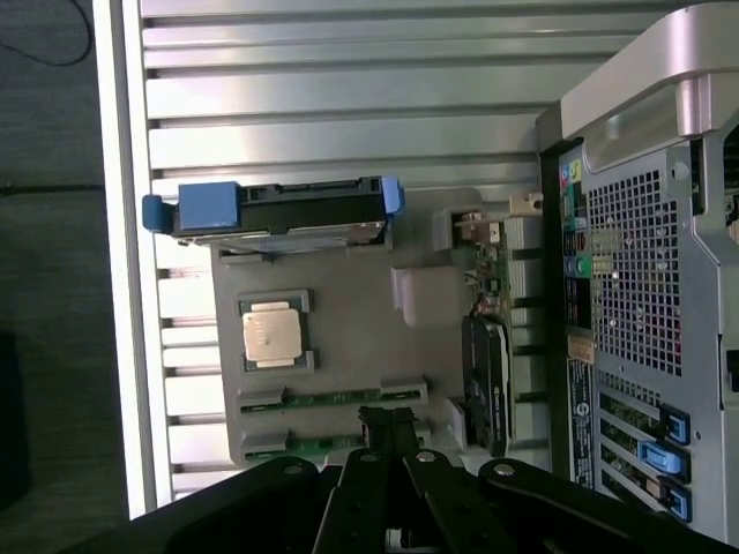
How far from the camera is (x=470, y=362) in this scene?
0.325m

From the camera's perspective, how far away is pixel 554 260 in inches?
14.17

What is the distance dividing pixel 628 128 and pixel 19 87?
148.6 cm

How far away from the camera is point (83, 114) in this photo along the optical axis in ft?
3.927

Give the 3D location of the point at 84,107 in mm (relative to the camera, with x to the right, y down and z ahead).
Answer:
(-755, -465, 1197)

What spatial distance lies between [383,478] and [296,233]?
0.144 metres

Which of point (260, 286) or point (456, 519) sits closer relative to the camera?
point (456, 519)

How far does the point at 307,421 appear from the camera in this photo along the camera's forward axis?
0.364 m

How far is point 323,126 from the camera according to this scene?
366 millimetres

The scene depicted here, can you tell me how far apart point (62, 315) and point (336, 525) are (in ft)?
4.526

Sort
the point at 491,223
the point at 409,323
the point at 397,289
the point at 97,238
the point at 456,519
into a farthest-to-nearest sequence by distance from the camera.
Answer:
the point at 97,238 > the point at 397,289 > the point at 491,223 > the point at 409,323 > the point at 456,519

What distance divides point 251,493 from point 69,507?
147.4cm

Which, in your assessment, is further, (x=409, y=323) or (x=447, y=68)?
(x=447, y=68)

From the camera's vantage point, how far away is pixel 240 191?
212 mm

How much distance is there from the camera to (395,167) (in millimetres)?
369

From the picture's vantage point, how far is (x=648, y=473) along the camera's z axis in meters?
0.293

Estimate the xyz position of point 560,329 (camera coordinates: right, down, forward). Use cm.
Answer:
(15.2, 3.8, 36.0)

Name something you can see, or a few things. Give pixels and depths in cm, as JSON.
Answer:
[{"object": "black open computer case", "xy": [636, 266], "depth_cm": 26.6}, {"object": "grey plastic parts tray", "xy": [346, 335], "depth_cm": 36.3}, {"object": "small square silver processor chip", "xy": [275, 332], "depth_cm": 34.7}, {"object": "blue-white label", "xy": [209, 206], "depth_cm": 20.6}]
